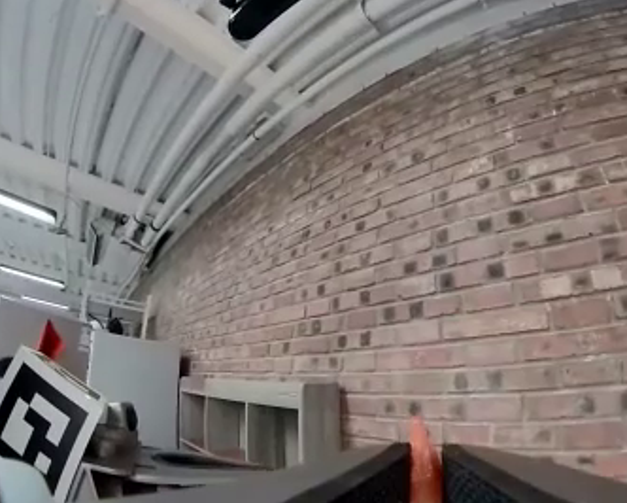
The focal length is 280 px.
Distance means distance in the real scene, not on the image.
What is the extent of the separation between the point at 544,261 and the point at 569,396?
27.3 cm

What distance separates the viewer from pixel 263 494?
0.206ft

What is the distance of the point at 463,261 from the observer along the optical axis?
584 mm

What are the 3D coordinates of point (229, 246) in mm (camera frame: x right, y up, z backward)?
(-452, 30, -1633)

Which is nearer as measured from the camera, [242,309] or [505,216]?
[505,216]

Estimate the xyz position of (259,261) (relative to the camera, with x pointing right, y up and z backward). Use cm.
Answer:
(-23.2, -4.2, -130.1)

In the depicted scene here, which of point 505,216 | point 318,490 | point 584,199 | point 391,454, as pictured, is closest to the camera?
point 318,490

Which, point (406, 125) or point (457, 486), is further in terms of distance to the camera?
point (406, 125)

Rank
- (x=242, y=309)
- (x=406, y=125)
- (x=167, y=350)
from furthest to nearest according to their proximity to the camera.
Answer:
1. (x=167, y=350)
2. (x=242, y=309)
3. (x=406, y=125)

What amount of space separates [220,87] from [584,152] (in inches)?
55.05

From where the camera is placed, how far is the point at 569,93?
1.697 ft

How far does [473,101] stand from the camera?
0.746m

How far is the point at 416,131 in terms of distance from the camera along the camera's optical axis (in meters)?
0.870

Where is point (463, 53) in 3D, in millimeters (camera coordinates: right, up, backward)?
(470, 747, -869)

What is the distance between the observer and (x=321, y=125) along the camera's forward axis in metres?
1.364

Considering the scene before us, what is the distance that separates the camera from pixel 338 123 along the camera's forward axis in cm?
125.2

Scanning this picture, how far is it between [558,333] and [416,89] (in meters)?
0.957

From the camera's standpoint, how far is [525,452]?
33.4 centimetres

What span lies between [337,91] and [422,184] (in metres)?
0.813

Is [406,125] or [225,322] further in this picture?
[225,322]

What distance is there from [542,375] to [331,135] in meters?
1.193

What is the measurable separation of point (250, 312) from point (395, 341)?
74.0 centimetres

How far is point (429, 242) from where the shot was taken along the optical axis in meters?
0.675
